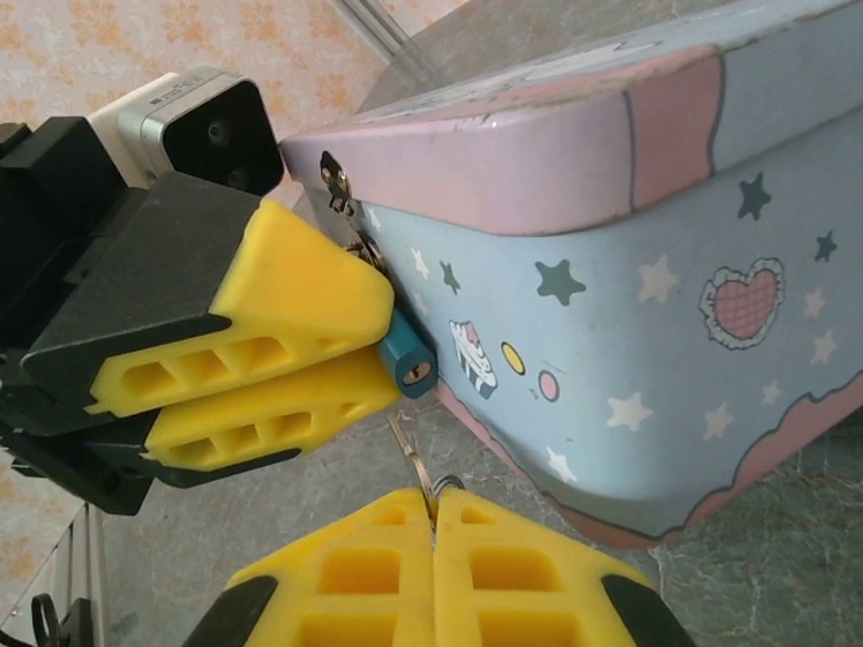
How wide is the padlock at pixel x=406, y=356, for grasping purposes? (in millimetres) Reply in plain English.
Answer:
Approximately 11 millimetres.
Is the pastel tin at pixel x=647, y=270 farther from the camera than the padlock at pixel x=406, y=356, or is it the other way around? Reply in plain English.
Answer:
The padlock is further.
